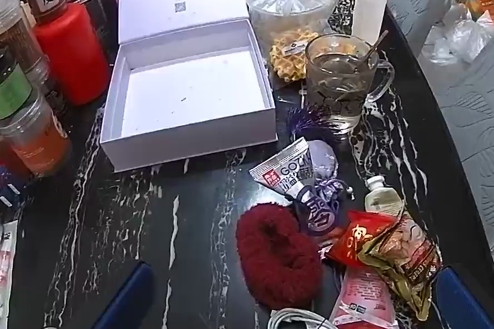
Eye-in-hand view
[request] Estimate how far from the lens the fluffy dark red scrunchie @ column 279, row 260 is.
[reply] 30.4 centimetres.
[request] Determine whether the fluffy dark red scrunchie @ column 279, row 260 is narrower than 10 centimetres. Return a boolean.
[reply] True
